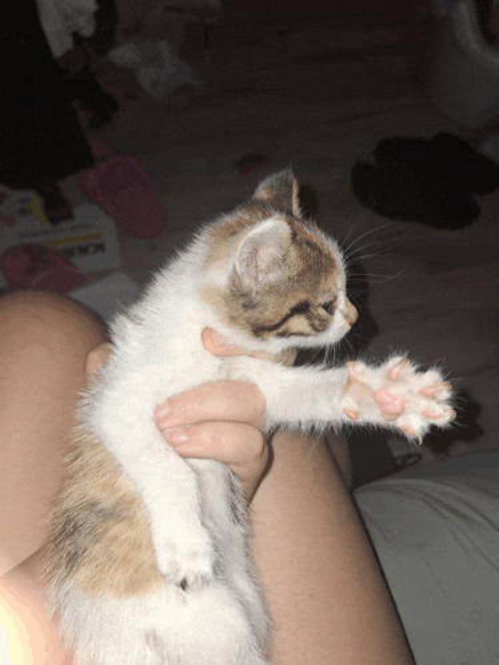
Q1. depth check: the dark slipper at (x=411, y=196) vs point (x=294, y=560), which is farther
Answer in a sentence.
A1. Out of the dark slipper at (x=411, y=196) and point (x=294, y=560), the one further from the camera is the dark slipper at (x=411, y=196).

Q2. what depth is the pink slipper at (x=123, y=192) at
Answer in a sentence.
A2. The z-distance from the camera to the pink slipper at (x=123, y=192) is 42.6 inches.

Q3. Tell me the distance from the viewpoint to point (x=87, y=116). Answer in a sentence.
A3. The estimated depth of point (x=87, y=116) from the camera is 46.7 inches.

Q4. Say which is nearer to the lens: point (x=220, y=414) or point (x=474, y=199). Answer in a sentence.
A4. Between point (x=220, y=414) and point (x=474, y=199), the one closer to the camera is point (x=220, y=414).

Q5. how far apart the pink slipper at (x=123, y=192) and the dark slipper at (x=411, y=196)
Answer in a sentence.
A5. Measured point to point, the pink slipper at (x=123, y=192) and the dark slipper at (x=411, y=196) are 19.4 inches apart.

Q6. How far apart are point (x=474, y=199) and point (x=294, y=560) in real space, point to point? Answer in a sentence.
A6. As the crow flies, point (x=474, y=199) to point (x=294, y=560) is 31.3 inches.

Q7. How much distance lies between point (x=87, y=116) and point (x=220, y=414), point to point? Answer in a sentence.
A7. The Euclidean distance from point (x=87, y=116) to point (x=220, y=414) measures 32.6 inches.

